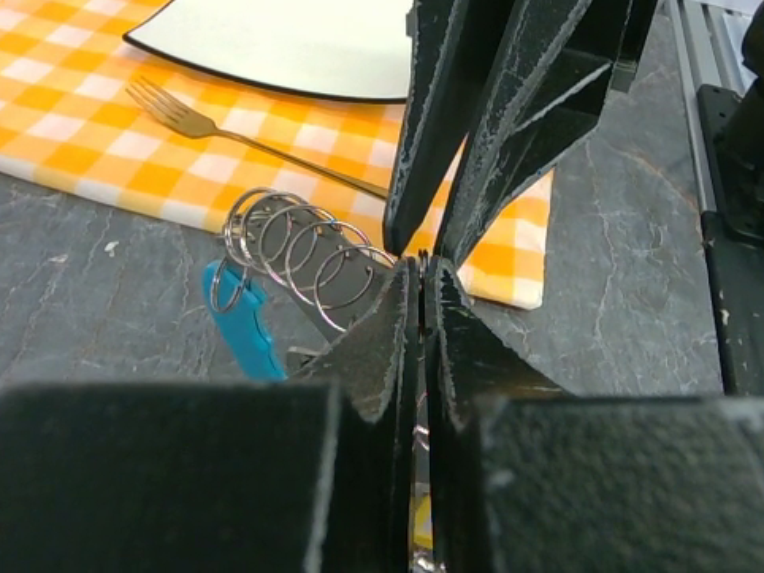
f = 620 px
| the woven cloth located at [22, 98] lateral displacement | 0.267 m to the left |
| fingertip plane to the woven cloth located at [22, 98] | 0.226 m |
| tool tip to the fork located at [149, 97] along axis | 0.237 m |
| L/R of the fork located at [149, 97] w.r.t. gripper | left |
